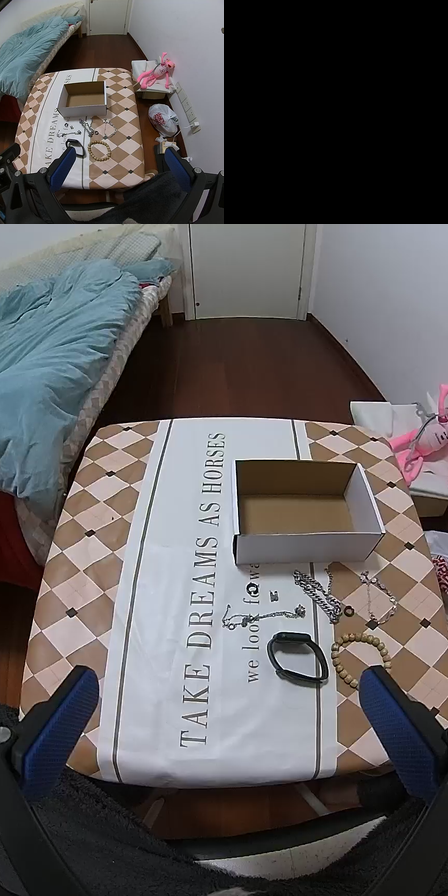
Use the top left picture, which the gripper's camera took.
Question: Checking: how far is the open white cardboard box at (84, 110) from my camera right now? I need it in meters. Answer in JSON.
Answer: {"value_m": 0.373}

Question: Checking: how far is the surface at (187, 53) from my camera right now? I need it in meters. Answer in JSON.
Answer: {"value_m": 0.574}

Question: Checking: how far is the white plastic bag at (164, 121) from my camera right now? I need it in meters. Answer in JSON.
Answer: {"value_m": 0.710}

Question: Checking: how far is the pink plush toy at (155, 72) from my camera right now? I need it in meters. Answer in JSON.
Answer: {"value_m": 0.879}

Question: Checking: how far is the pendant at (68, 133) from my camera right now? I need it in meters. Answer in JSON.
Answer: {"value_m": 0.373}

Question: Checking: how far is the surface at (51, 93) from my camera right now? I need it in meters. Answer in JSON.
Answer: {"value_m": 0.476}

